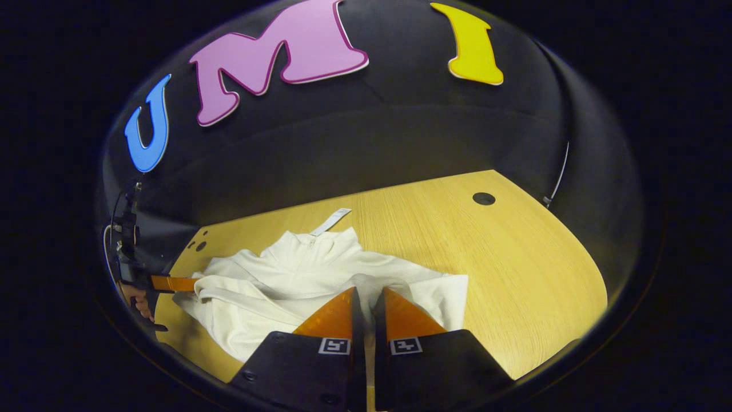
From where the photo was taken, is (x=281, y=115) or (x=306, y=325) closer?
(x=306, y=325)

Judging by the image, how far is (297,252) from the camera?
332mm

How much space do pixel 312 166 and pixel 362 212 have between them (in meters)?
0.17

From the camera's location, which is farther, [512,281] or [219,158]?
[219,158]

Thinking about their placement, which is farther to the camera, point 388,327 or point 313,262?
point 313,262

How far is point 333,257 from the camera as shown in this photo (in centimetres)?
31.3

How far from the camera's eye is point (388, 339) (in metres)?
0.07

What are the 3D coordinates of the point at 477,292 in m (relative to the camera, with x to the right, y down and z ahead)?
(0.154, 0.128, 0.196)

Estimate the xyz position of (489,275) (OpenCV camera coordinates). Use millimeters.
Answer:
(183, 109, 211)

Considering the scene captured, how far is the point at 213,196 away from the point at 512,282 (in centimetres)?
71.1

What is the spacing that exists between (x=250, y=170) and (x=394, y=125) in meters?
0.35

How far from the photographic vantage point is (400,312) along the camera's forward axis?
0.322 feet

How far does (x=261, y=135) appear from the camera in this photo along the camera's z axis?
0.30 m

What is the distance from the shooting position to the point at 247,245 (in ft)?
1.30

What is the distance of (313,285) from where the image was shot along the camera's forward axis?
0.879ft

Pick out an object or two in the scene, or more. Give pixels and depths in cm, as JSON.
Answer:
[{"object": "garment", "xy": [297, 274], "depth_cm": 29.2}]

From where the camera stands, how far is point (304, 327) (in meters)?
0.08

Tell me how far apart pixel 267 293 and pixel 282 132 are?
1.150 ft
